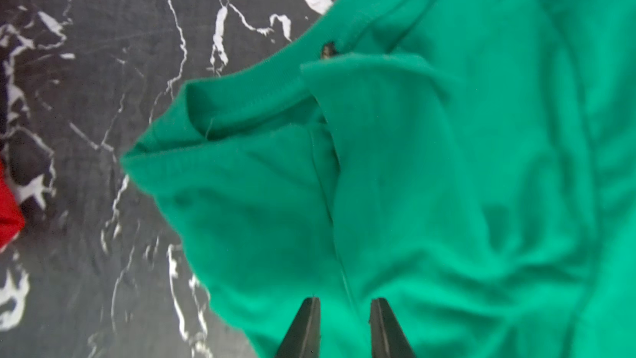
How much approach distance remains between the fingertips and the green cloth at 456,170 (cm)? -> That'd be 4.5 centimetres.
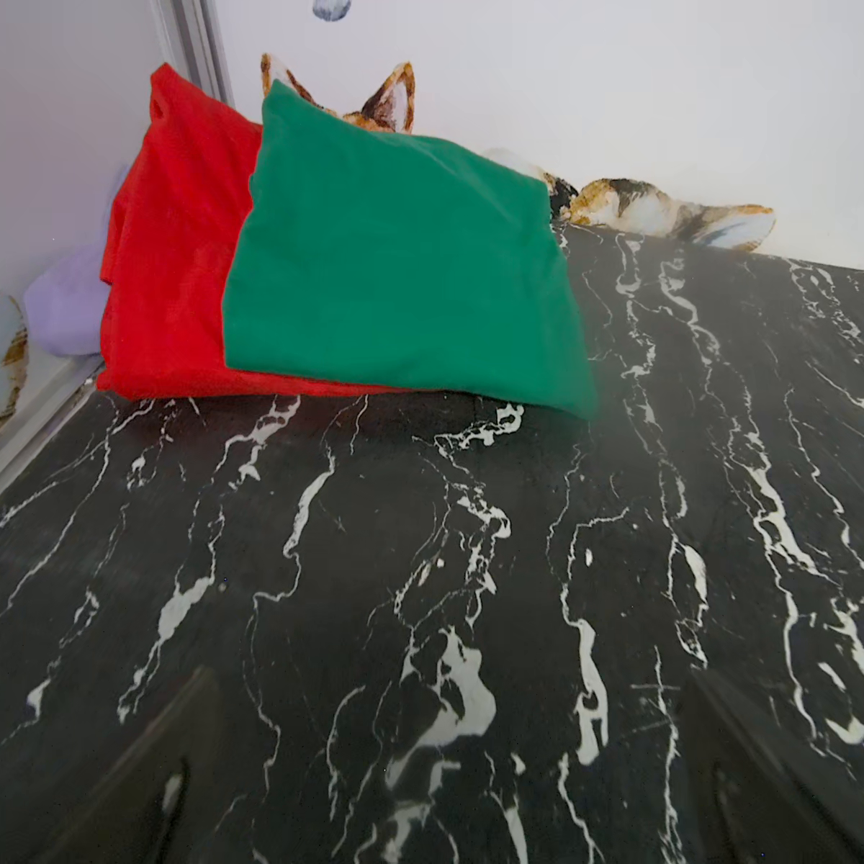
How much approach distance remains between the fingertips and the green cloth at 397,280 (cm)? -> That'd be 22.1 centimetres.
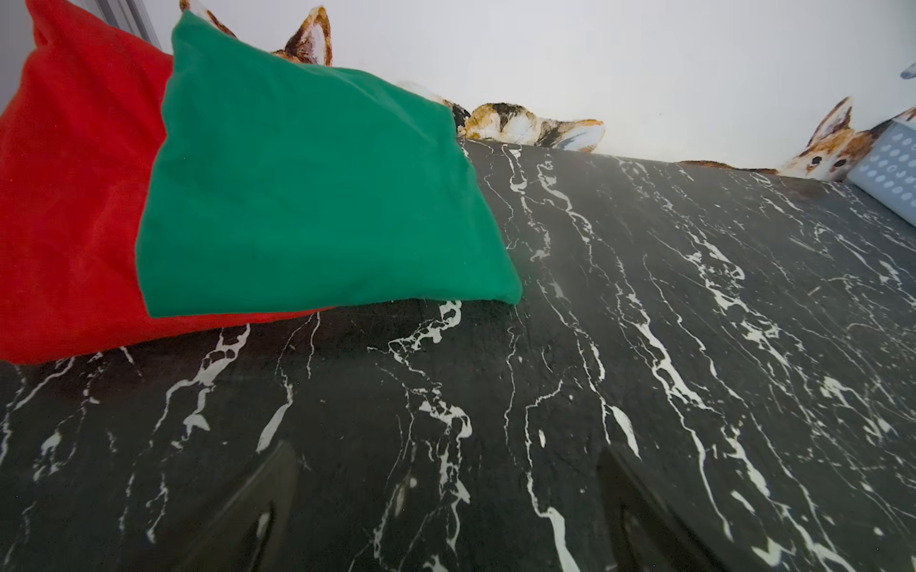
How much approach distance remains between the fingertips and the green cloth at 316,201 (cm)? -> That'd be 12.6 centimetres.
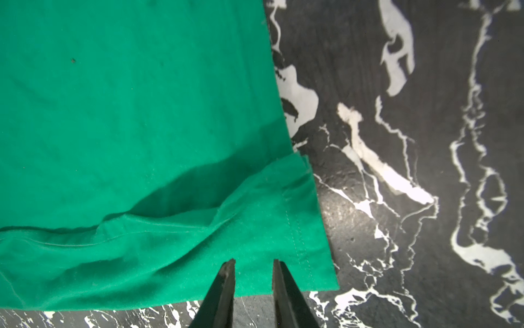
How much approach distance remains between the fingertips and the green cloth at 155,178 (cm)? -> That'd be 6.0 centimetres.
